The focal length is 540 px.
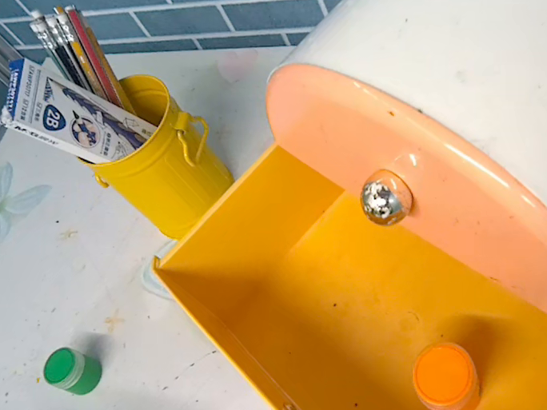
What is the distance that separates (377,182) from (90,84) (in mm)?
339

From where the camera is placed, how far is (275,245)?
1.213 ft

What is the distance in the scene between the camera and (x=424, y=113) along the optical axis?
0.198 metres

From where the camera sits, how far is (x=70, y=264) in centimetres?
62.8

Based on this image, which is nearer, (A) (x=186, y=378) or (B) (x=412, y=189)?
(B) (x=412, y=189)

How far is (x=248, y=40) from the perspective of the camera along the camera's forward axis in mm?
698

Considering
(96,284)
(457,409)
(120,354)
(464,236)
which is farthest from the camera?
(96,284)

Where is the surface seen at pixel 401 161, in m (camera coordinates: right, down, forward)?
(0.054, -0.016, 0.223)

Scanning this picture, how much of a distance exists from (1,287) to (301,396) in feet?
1.477

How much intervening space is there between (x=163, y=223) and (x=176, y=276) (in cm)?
22.3

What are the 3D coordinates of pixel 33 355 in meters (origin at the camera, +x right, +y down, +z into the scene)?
(-0.234, 0.145, 0.582)

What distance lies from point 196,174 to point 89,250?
0.177m

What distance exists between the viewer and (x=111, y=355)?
0.540 meters

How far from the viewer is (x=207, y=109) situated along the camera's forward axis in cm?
66.4

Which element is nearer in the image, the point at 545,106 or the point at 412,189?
the point at 545,106

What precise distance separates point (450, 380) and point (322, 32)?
0.560 feet

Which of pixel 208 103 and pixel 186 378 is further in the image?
pixel 208 103

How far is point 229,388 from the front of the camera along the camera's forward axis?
1.529 feet

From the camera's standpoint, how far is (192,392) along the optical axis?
1.575 ft

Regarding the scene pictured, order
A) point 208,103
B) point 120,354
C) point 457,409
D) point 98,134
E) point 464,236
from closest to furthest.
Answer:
point 464,236
point 457,409
point 98,134
point 120,354
point 208,103

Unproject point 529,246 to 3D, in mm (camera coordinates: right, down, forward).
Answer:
(99, 14, 193)

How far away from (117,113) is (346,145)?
296mm

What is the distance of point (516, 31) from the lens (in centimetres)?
20.4
